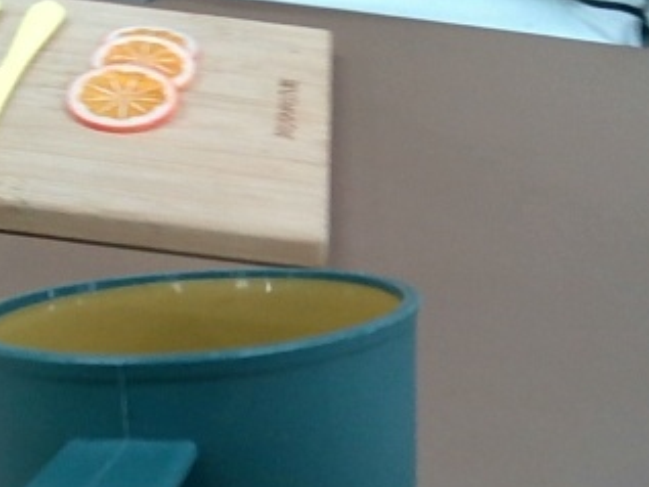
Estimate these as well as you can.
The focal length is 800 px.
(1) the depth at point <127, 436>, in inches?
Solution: 3.9 inches
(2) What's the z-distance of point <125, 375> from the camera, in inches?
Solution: 3.8 inches
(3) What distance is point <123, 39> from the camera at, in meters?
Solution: 0.462 meters
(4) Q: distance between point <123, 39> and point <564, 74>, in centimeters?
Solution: 30.7 centimeters
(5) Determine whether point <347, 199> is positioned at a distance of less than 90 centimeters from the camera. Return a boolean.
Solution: true
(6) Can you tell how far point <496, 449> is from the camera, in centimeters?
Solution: 28.8 centimeters
